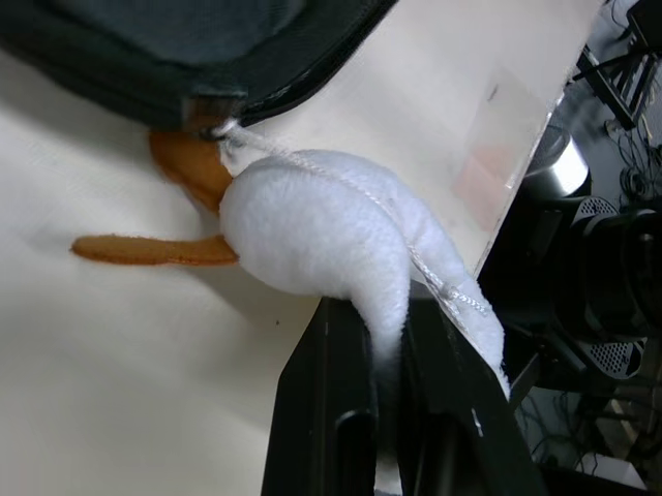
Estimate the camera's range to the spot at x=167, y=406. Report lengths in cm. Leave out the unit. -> 9.6
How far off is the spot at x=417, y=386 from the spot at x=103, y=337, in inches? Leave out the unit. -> 2.8
